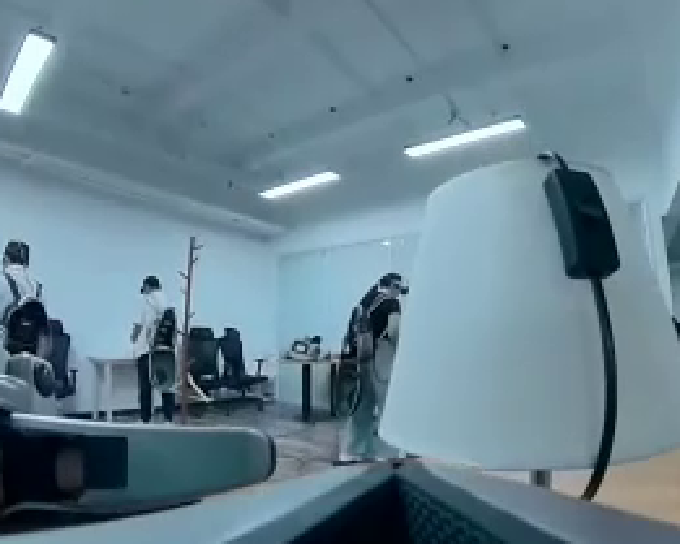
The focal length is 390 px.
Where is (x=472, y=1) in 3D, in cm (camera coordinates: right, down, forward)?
(101.0, -220.6, 268.8)

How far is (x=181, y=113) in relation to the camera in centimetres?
459.5

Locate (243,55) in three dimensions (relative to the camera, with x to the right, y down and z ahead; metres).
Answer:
(-0.985, -2.097, 3.587)

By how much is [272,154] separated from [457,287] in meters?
5.53

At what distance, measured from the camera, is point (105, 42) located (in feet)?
10.76

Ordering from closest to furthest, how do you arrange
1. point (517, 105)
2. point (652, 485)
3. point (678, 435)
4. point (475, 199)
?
point (678, 435) → point (475, 199) → point (652, 485) → point (517, 105)

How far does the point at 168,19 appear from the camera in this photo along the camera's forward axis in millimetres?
3070

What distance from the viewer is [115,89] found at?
158.87 inches

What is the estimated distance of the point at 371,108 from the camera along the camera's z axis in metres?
4.23

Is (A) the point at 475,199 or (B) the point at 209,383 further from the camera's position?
(B) the point at 209,383

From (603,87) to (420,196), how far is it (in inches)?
97.49

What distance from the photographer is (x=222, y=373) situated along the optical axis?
5.01m

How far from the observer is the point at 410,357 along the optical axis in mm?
223

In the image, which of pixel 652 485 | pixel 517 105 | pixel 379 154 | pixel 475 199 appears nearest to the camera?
pixel 475 199

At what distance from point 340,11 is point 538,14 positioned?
1672 mm

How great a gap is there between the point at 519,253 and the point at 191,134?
18.455 ft

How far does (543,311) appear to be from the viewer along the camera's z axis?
0.569 feet

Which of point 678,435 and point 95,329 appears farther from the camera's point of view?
point 95,329

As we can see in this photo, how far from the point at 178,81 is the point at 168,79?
114 mm

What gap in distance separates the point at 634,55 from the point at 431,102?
2.10m

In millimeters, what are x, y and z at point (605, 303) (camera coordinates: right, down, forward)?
(122, 15, 156)

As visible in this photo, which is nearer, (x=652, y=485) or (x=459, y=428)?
(x=459, y=428)

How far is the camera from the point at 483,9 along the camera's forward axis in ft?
9.02
